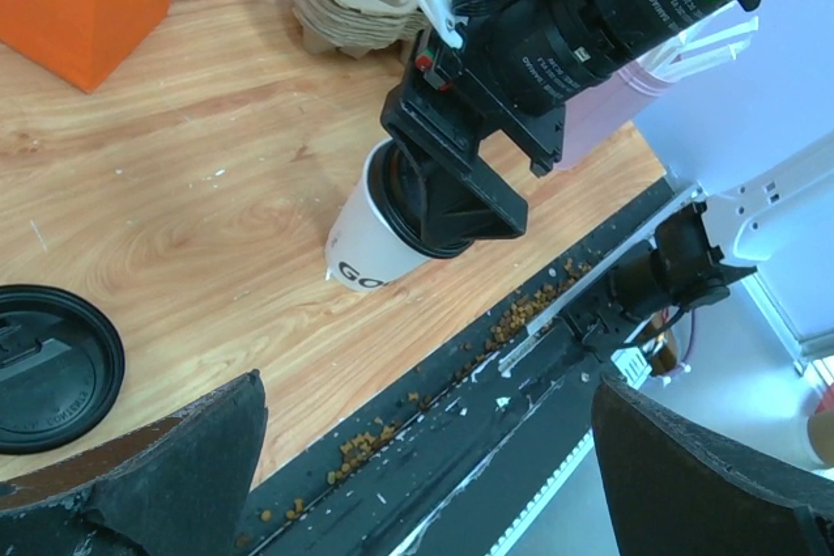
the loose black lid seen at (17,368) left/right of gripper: left
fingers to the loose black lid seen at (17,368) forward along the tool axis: 9.0 cm
